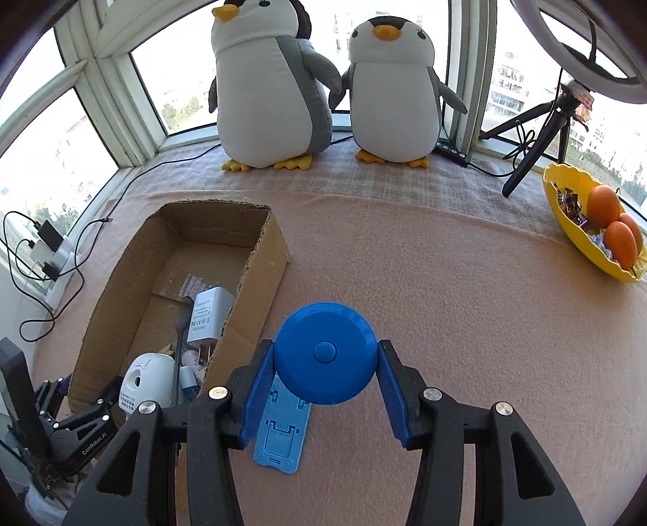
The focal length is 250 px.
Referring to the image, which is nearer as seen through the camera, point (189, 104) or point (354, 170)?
point (354, 170)

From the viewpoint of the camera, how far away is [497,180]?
0.280 m

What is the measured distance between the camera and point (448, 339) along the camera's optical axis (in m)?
0.187

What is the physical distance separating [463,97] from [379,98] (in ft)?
0.470

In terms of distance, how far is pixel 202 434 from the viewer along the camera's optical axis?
0.053 m

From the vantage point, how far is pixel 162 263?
0.256m

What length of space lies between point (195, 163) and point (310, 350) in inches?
18.23

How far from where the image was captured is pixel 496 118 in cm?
27.5

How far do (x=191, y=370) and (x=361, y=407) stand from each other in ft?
0.451

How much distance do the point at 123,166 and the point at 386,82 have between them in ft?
2.143

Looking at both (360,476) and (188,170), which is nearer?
(360,476)

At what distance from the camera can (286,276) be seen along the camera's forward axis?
0.238m

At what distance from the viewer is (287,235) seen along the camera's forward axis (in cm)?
26.5

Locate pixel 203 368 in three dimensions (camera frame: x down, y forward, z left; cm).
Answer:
(7.1, 17.5, 9.8)

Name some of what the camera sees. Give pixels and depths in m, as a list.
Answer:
- flat blue stand [281, 441]: 0.158 m
- tabletop [465, 291]: 0.206 m
- blue round disc [326, 354]: 0.101 m

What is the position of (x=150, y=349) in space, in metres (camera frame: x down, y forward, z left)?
(0.073, 0.210, 0.185)

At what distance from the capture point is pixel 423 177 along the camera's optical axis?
296 millimetres

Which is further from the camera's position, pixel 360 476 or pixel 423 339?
pixel 423 339
